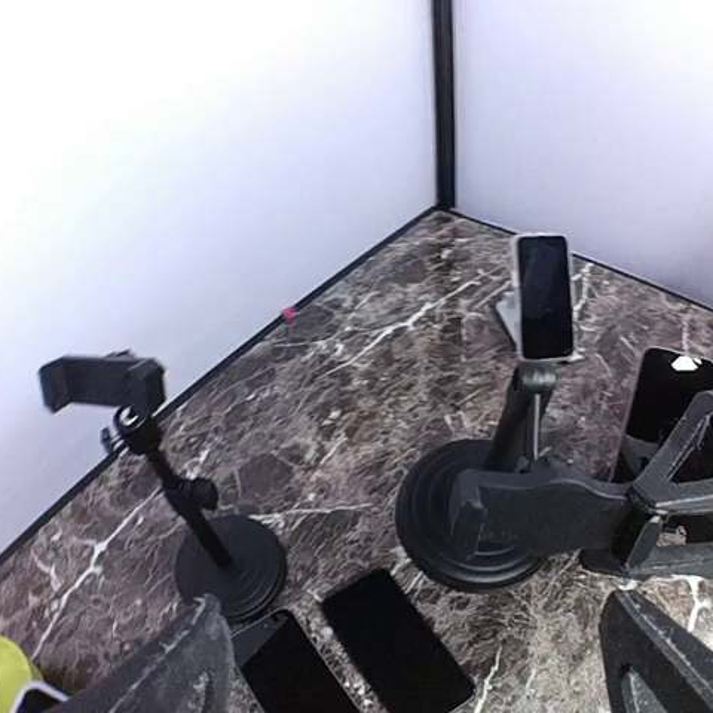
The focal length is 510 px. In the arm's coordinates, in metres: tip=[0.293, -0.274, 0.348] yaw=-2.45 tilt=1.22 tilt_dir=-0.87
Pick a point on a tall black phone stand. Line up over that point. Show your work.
Tall black phone stand: at (167, 476)
Going straight down, the gripper lands: below the image
Gap right in the image ~ -0.182 m
Gap up in the image ~ 0.150 m
Image right, in the arm's axes = (cos(yaw), sin(yaw)) = (cos(-2.45), sin(-2.45)) = (-0.770, -0.638)
Image up, in the arm's axes = (-sin(yaw), cos(yaw)) = (0.638, -0.770)
Move = gap right * image right + gap up * image up = -0.182 * (-0.770, -0.638) + 0.150 * (0.638, -0.770) = (0.236, 0.001) m
Target = tip + move = (0.293, -0.274) + (0.236, 0.001) = (0.529, -0.273) m
Distance to move = sqrt(0.236**2 + 0.001**2) = 0.236 m
Lined up before moving (within 0.02 m)? 0.236 >= 0.02, so no
